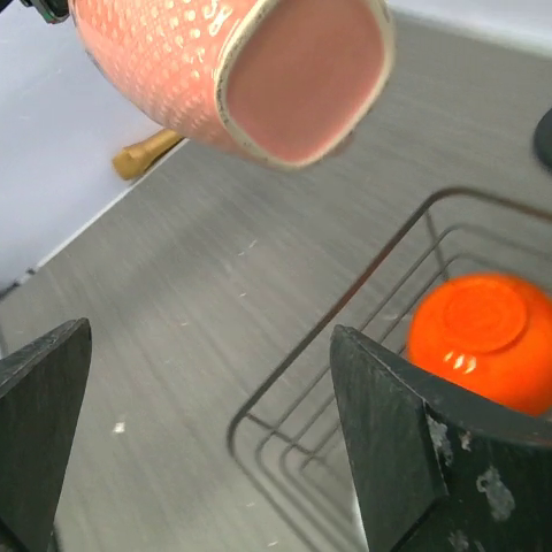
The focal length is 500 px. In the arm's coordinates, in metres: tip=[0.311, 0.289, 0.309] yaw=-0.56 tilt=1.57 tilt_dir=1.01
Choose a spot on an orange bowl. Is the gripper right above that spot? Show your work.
Orange bowl: pixel (489, 339)
Where the gripper would land: (372, 539)
Error right in the image ≈ 0.106 m
Error up in the image ≈ 0.090 m
Image right, in the arm's axes = (cos(yaw), sin(yaw)) = (cos(-0.56), sin(-0.56)) = (0.847, -0.531)
Image up, in the arm's axes = (-sin(yaw), cos(yaw)) = (0.531, 0.847)
Move = error right × image right + error up × image up = 0.106 × (0.847, -0.531) + 0.090 × (0.531, 0.847) = (0.138, 0.020) m
Target = tip + move = (0.311, 0.289) + (0.138, 0.020) = (0.449, 0.309) m
Length of the move = √(0.138² + 0.020²) = 0.139 m
Lined up (within 0.02 m)? 0.139 ≥ 0.02, so no
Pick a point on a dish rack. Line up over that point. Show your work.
Dish rack: pixel (473, 232)
Where the gripper would land: (372, 539)
Error right in the image ≈ 0.139 m
Error up in the image ≈ 0.239 m
Image right, in the arm's axes = (cos(yaw), sin(yaw)) = (cos(-0.56), sin(-0.56)) = (0.847, -0.531)
Image up, in the arm's axes = (-sin(yaw), cos(yaw)) = (0.531, 0.847)
Move = error right × image right + error up × image up = 0.139 × (0.847, -0.531) + 0.239 × (0.531, 0.847) = (0.245, 0.129) m
Target = tip + move = (0.311, 0.289) + (0.245, 0.129) = (0.556, 0.418) m
Length of the move = √(0.245² + 0.129²) = 0.277 m
Lined up to begin with (within 0.02 m)? 0.277 ≥ 0.02, so no
